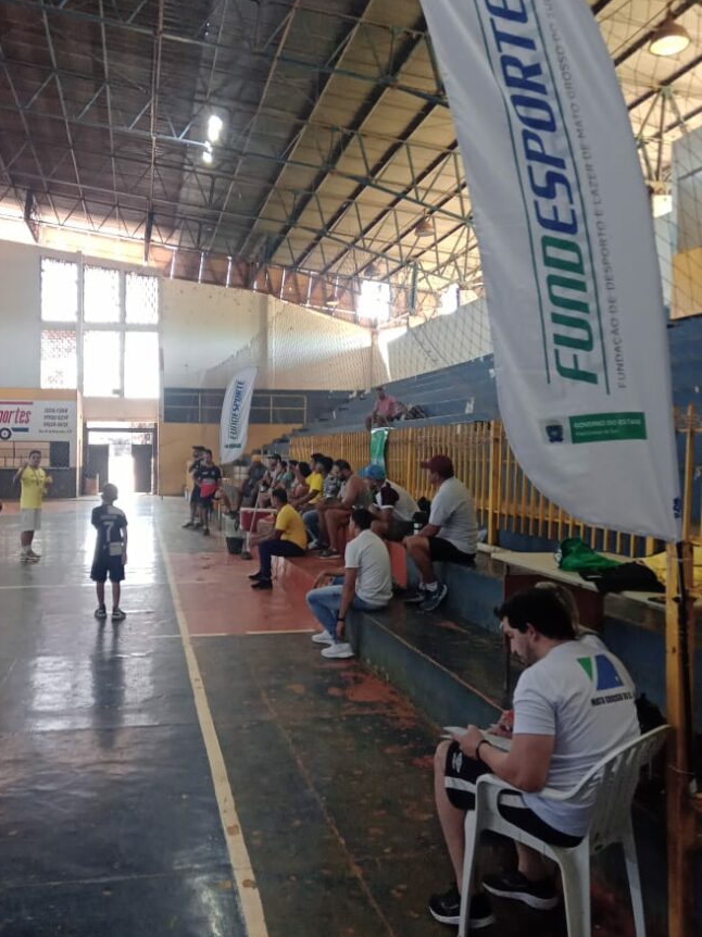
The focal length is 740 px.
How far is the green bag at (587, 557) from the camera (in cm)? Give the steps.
Opposite edges: (556, 552), (619, 564)
True size ≈ 33.5 cm
Apparent size = sqrt((619 - 556)^2 + (564 - 552)^2) = 64 px
Depth = focal length * true size / apparent size = 740 * 33.5 / 64 = 387.3 cm
